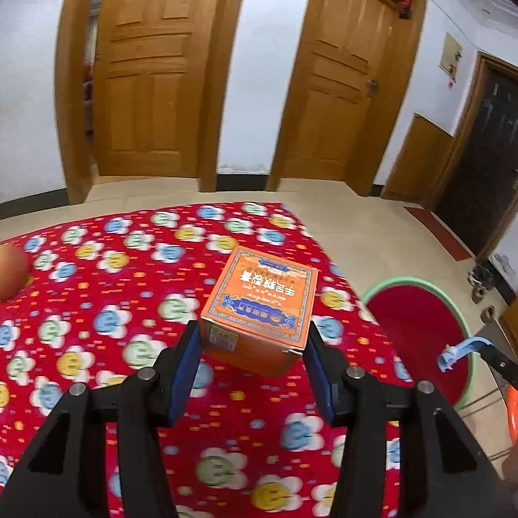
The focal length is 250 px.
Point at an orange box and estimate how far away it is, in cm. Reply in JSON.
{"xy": [263, 309], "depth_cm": 10.1}
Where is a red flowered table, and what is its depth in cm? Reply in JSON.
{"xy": [98, 319], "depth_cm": 20.8}
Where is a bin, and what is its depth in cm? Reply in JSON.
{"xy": [413, 325], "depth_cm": 39.1}
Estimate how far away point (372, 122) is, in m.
1.59
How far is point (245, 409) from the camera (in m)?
0.18
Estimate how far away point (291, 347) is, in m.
0.09
